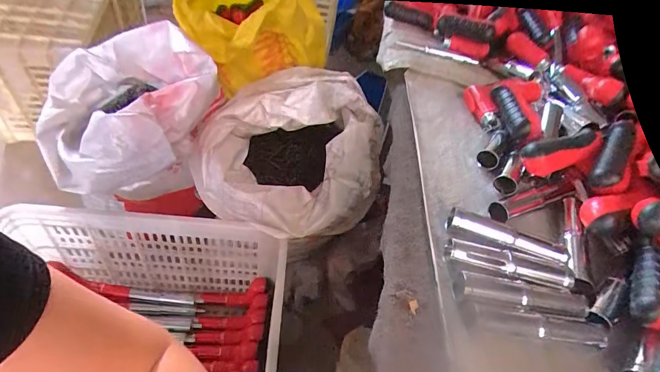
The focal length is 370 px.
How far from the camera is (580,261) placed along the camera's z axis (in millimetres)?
403

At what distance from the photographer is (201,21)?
0.713 meters

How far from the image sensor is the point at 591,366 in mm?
345

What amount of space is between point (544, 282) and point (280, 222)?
41.2 cm

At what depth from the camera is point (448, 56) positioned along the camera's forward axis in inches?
28.75

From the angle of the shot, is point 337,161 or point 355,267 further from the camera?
point 355,267

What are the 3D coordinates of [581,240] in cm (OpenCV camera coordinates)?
(28.3, 6.2, 42.0)

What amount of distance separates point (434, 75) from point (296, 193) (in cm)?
32.6

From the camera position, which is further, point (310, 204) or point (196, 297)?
point (196, 297)

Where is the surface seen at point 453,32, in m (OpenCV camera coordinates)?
(0.234, -0.291, 0.708)

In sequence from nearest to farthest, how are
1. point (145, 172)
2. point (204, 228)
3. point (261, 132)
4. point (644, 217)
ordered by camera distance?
point (644, 217), point (145, 172), point (204, 228), point (261, 132)

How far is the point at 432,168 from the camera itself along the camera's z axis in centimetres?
49.7

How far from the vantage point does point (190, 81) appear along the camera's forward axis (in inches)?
25.97

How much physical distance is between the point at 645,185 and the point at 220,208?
2.160 feet

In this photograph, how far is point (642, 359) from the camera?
339 mm

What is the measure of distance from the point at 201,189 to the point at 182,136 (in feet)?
0.445

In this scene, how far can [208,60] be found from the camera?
661mm

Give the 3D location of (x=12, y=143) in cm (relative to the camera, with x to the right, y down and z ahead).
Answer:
(-106.8, -14.2, 125.8)

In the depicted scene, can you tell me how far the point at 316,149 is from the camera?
96.9 cm

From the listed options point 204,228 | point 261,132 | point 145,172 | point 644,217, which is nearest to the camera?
point 644,217

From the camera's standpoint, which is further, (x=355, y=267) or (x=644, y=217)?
(x=355, y=267)

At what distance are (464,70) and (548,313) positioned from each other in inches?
19.23

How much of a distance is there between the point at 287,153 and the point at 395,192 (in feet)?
1.855
